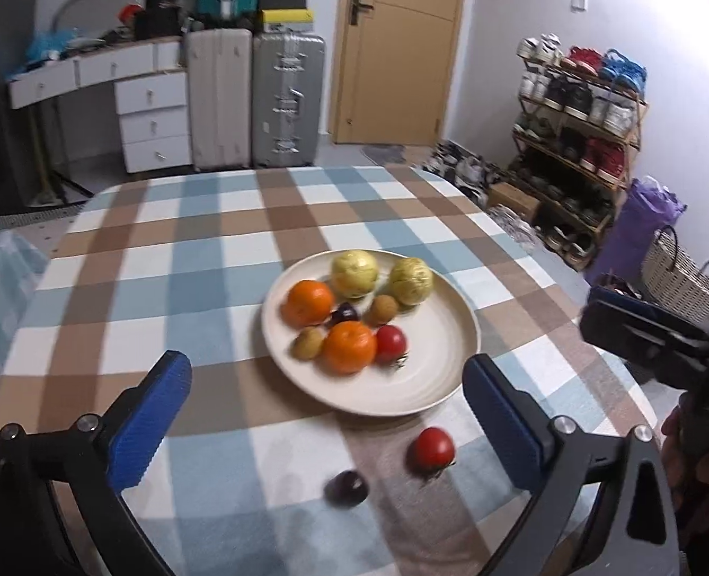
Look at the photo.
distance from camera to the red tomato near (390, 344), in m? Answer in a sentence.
From where the picture was taken, the red tomato near (390, 344) is about 0.269m away.
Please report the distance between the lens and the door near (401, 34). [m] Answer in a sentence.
The estimated depth of the door near (401, 34) from the camera is 1.731m.
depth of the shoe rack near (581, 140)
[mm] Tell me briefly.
The shoe rack near (581, 140) is at a depth of 1193mm.
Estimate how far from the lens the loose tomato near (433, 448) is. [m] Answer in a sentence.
Looking through the camera, the loose tomato near (433, 448) is about 0.207m away.
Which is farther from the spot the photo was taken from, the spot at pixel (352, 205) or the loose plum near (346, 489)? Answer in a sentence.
Between the spot at pixel (352, 205) and the loose plum near (346, 489), the one lying at greater depth is the spot at pixel (352, 205).
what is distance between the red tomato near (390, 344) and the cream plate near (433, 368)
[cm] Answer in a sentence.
distance from the red tomato near (390, 344) to the cream plate near (433, 368) is roughly 5.2cm
